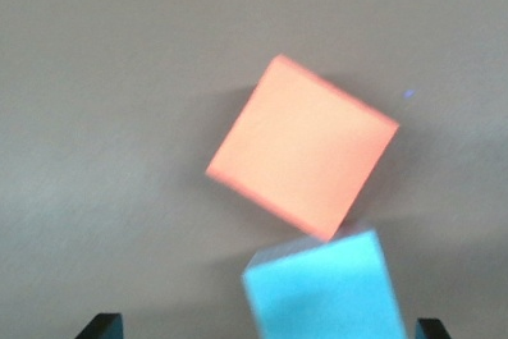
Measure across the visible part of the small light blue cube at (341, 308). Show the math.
Physical size ≈ 6.2 cm
Endpoints: (258, 334), (394, 292)
Apparent size = √((394 - 258)² + (334 - 292)²) = 142 px
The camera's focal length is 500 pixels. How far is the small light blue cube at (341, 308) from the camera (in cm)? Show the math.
Distance from the camera = focal length × physical size / apparent size = 500 × 6.2 / 142 = 21.8 cm
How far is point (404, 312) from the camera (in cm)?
27.2
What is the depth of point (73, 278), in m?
0.27
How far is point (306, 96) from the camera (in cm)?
21.8
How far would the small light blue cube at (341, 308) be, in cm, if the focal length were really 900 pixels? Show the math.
Distance from the camera = focal length × physical size / apparent size = 900 × 6.2 / 142 = 39.3 cm
